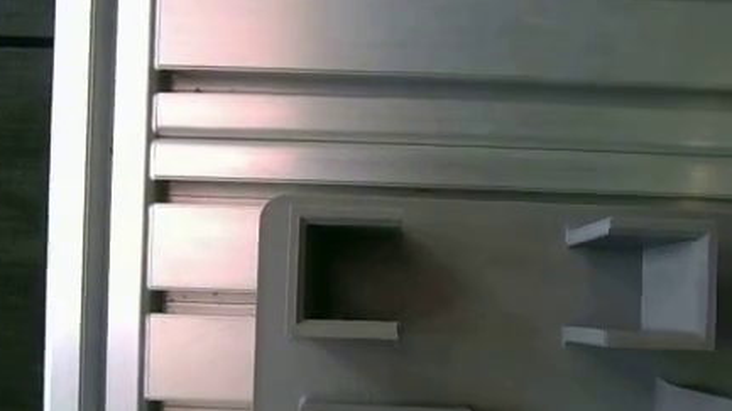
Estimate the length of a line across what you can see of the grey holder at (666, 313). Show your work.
Physical size ≈ 3.8 cm
Edges: (639, 349), (641, 219)
Size in pixels = √((641 - 639)² + (349 - 219)²) = 130 px
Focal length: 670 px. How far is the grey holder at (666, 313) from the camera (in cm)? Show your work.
Depth = focal length × physical size / size in pixels = 670 × 3.8 / 130 = 19.6 cm
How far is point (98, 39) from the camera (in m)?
0.243
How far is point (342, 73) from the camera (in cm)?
24.0
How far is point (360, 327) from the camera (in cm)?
19.7
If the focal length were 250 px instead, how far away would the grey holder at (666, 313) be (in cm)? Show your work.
Depth = focal length × physical size / size in pixels = 250 × 3.8 / 130 = 7.3 cm
